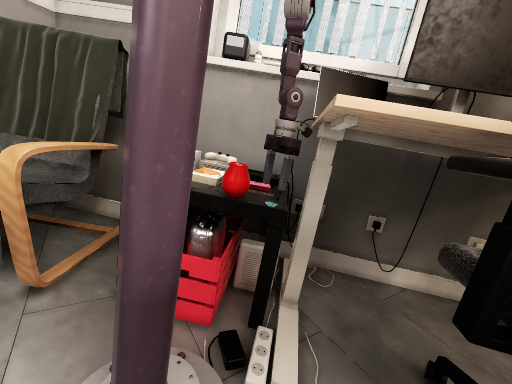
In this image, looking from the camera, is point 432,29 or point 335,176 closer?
point 432,29

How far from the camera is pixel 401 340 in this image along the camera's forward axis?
92.1 centimetres

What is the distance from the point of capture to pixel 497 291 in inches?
13.68

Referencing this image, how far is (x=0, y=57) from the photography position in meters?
1.02

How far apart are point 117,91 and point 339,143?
3.707 feet

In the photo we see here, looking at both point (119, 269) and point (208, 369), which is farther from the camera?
point (208, 369)

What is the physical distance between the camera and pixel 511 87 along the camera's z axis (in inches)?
33.54

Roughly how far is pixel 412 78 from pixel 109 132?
5.039 ft

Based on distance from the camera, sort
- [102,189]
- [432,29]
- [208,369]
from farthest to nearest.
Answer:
[102,189]
[432,29]
[208,369]

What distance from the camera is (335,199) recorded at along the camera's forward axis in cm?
128.6

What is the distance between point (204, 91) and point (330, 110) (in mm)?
937

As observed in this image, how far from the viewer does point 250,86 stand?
4.050 feet

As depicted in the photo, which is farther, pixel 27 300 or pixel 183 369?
pixel 27 300

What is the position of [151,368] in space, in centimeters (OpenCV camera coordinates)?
(-17.9, 30.1, 40.7)

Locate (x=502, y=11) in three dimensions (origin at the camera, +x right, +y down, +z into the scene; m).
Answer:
(0.842, -0.617, 0.815)

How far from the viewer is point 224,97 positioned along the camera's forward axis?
1265 mm

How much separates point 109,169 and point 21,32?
0.70 m

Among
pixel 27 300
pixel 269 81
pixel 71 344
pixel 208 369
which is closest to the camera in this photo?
pixel 208 369

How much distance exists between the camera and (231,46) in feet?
3.86

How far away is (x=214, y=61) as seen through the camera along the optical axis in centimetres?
120.4

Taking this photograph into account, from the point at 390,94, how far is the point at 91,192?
178.2cm

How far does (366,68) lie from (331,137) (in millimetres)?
744

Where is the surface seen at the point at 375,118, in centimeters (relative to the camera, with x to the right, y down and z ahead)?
(26.1, -16.0, 52.0)
